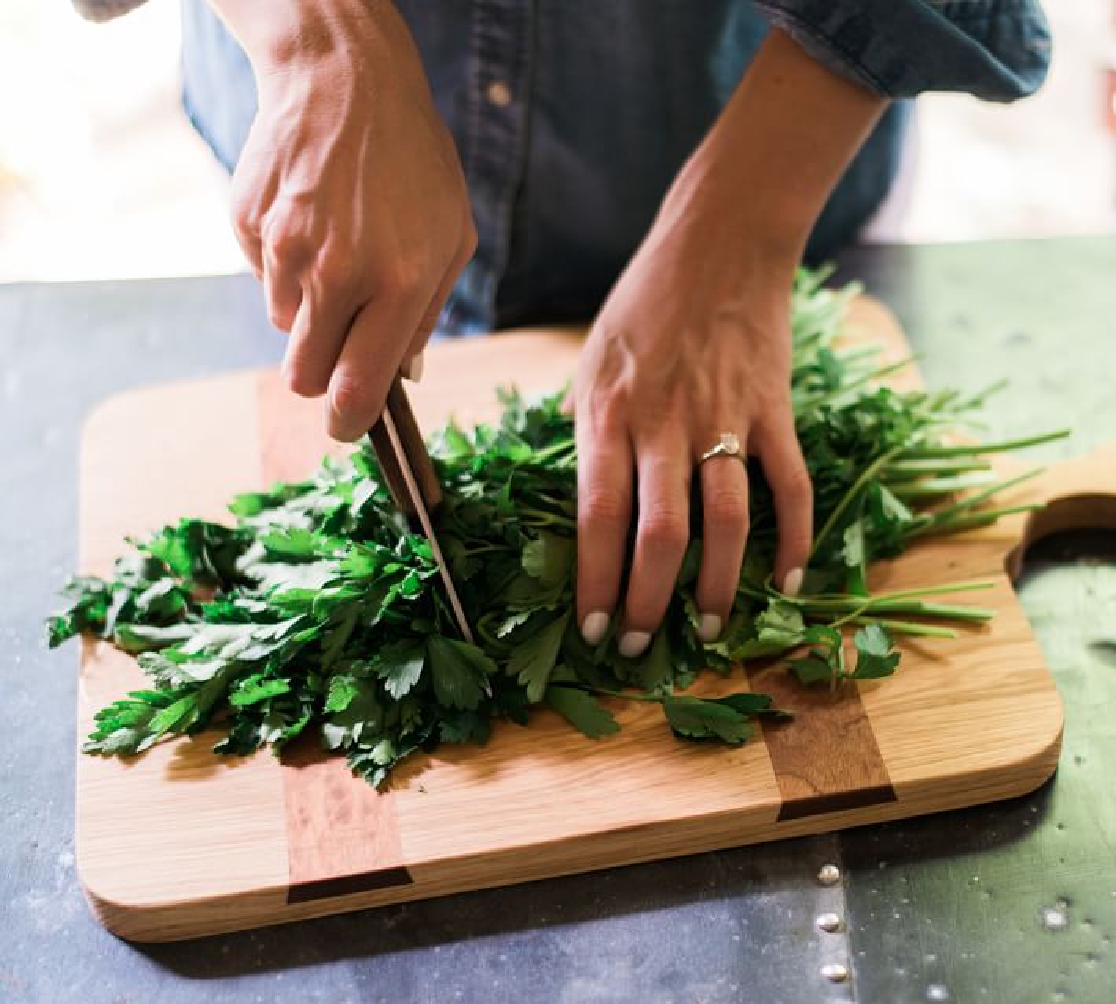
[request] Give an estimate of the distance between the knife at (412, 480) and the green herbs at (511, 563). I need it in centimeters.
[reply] Just about 5.2 cm.
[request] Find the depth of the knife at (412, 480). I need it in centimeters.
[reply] Looks like 68.4 cm.
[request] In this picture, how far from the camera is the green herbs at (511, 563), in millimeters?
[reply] It's 710 mm away.
